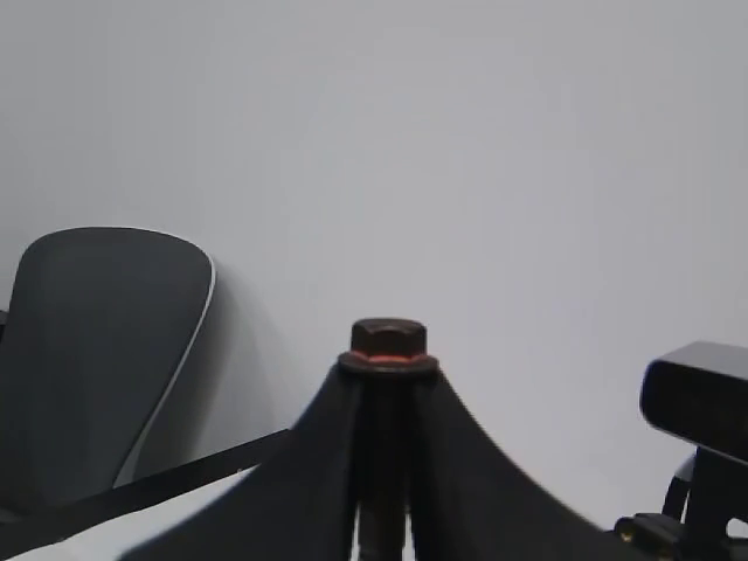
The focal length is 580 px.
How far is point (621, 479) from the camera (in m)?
0.61
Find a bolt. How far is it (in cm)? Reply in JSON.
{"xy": [388, 340], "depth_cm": 11.3}
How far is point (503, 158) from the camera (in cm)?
66.0
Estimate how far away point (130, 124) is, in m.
1.04
